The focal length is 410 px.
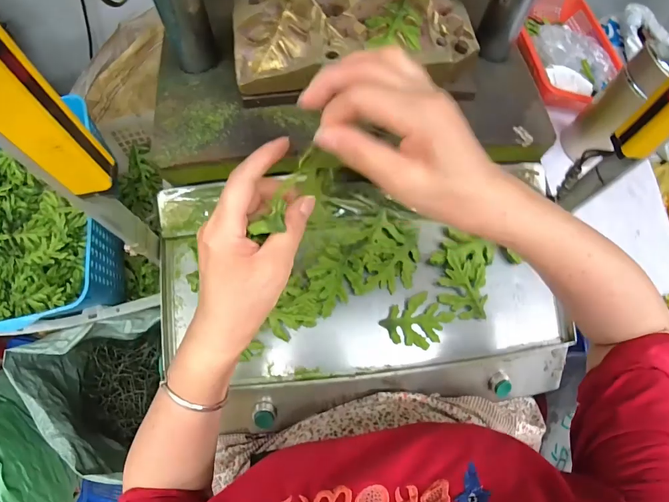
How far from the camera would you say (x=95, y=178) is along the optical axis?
0.850 feet

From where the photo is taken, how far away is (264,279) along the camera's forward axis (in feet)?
0.840

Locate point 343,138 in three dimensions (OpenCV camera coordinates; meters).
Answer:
(0.006, -0.062, 0.220)

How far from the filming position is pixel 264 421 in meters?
0.437

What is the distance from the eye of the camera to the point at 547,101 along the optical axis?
54.4 cm

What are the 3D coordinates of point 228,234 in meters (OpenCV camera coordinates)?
(-0.064, -0.010, 0.243)

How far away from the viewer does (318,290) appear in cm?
46.2

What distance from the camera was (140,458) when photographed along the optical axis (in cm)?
28.6

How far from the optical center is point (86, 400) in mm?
720

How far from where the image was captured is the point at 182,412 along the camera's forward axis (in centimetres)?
27.7

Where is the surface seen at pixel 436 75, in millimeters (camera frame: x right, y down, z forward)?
(119, -196, 423)

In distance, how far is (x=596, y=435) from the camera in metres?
0.225
